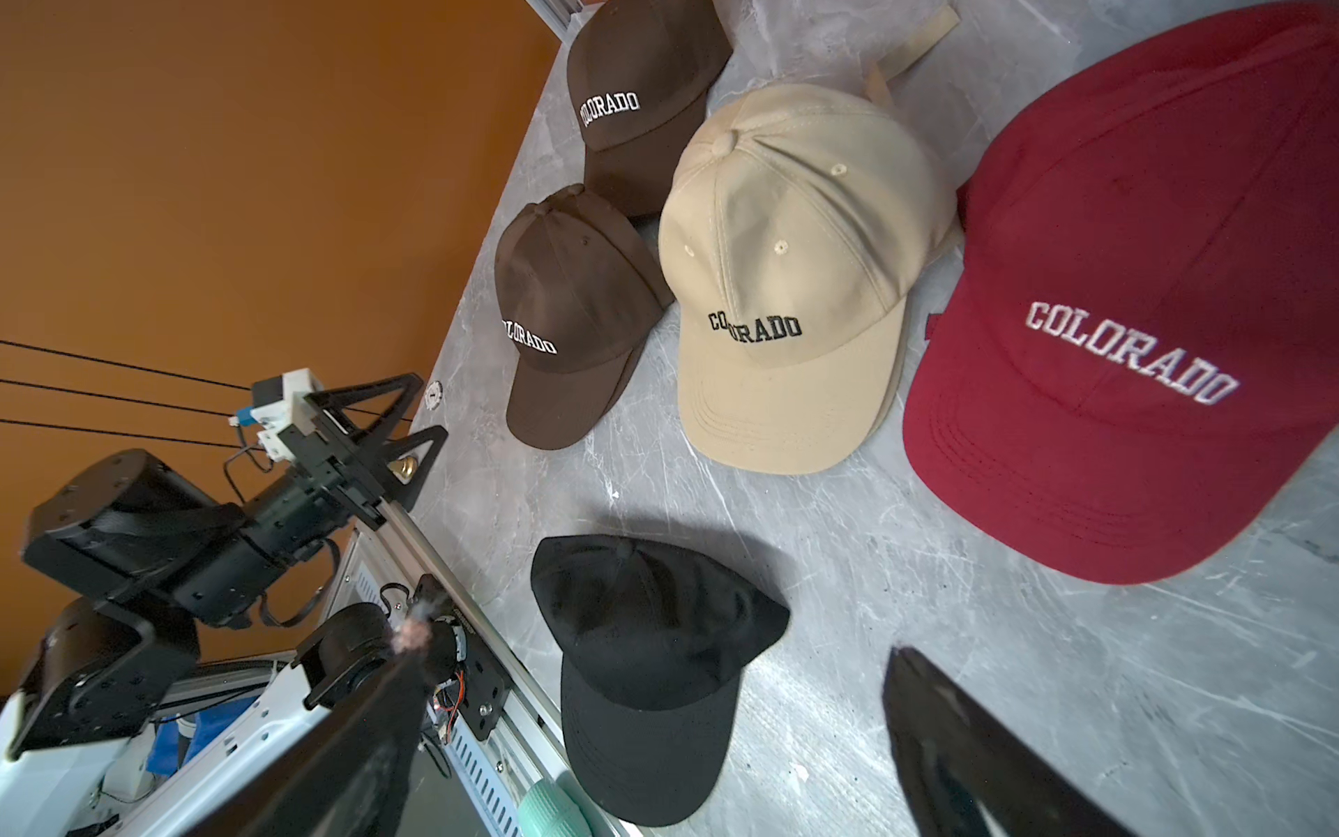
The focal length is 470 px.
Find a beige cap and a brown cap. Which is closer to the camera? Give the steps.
Beige cap: at (806, 219), depth ≈ 28.9 cm
Brown cap: at (583, 291), depth ≈ 41.3 cm
Depths: 28.9 < 41.3
Closer: beige cap
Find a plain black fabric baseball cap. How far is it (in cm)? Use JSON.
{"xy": [657, 620], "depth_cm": 33.0}
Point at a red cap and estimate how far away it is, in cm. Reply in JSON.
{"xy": [1123, 402], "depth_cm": 22.2}
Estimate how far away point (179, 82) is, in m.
0.463
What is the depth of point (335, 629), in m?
0.450
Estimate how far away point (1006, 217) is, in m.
0.247
